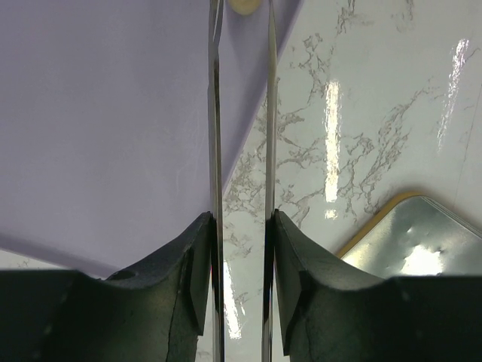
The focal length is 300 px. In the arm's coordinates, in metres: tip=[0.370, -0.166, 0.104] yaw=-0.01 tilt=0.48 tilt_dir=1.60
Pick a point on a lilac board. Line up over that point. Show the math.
Lilac board: pixel (104, 175)
Spot straight below the gripper: (245, 160)
Error right in the picture ≈ -0.115 m
Error up in the picture ≈ -0.012 m
Picture right, in the arm's axes = (cos(yaw), sin(yaw)) = (cos(-0.01), sin(-0.01)) = (1.000, -0.010)
Picture up, in the arm's axes = (-sin(yaw), cos(yaw)) = (0.010, 1.000)
Move = error right × picture right + error up × picture up = -0.115 × (1.000, -0.010) + (-0.012) × (0.010, 1.000) = (-0.115, -0.011) m
New position = tip + move = (0.370, -0.166) + (-0.115, -0.011) = (0.255, -0.177) m
Distance to move = √((-0.115)² + (-0.011)²) = 0.116 m
Lined up to begin with (within 0.02 m)? 0.116 ≥ 0.02, so no
